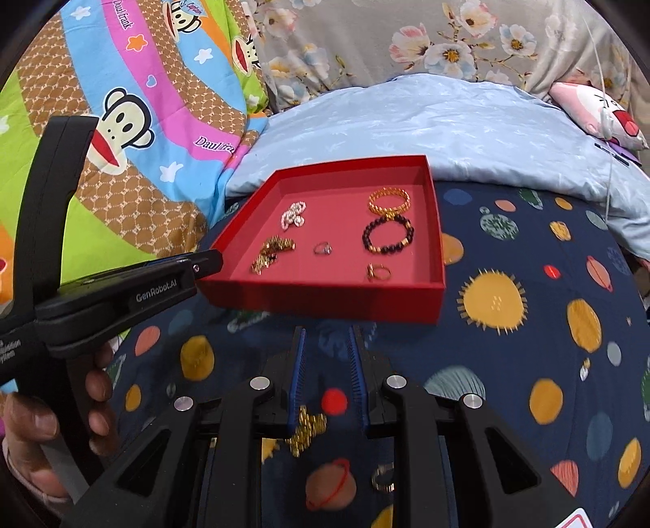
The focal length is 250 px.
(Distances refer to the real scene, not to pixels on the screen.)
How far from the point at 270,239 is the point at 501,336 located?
26.6 centimetres

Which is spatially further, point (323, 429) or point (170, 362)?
point (170, 362)

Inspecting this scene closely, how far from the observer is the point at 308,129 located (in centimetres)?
56.2

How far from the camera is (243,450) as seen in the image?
0.162ft

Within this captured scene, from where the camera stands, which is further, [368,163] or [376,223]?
[368,163]

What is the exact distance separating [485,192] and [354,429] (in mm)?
340

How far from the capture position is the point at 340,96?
0.810 meters

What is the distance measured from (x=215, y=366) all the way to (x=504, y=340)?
0.256 metres

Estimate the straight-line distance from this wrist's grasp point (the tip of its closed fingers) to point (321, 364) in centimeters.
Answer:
7.2

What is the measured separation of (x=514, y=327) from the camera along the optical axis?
6.43 inches

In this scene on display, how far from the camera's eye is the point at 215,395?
191 millimetres

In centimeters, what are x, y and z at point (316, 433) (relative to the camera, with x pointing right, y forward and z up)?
(-0.7, 15.5, -11.5)

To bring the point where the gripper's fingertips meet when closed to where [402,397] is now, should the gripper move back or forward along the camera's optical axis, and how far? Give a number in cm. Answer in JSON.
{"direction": "back", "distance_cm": 6.0}

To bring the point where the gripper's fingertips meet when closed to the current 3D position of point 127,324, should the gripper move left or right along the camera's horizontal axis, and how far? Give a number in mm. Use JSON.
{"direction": "left", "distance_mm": 79}

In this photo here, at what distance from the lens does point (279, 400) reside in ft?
0.243

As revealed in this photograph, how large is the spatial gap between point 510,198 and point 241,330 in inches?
15.09

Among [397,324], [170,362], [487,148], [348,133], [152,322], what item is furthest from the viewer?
[348,133]

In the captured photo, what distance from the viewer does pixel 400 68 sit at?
2.461ft

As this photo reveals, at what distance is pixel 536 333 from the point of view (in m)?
0.152

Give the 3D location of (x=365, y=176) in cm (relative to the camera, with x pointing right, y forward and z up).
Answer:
(5.7, 35.1, 14.4)

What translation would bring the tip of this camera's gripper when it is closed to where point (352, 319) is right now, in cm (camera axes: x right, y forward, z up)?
(2.1, 7.9, -0.2)

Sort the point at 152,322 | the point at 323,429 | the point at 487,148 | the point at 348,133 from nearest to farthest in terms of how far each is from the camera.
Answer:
1. the point at 323,429
2. the point at 152,322
3. the point at 487,148
4. the point at 348,133

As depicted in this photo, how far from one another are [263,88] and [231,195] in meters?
0.659

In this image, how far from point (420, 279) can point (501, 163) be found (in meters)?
0.250

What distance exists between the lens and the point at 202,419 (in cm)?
6.3

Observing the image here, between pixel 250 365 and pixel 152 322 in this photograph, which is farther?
pixel 152 322

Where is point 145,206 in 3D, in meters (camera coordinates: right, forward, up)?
(-0.328, 0.360, 0.121)
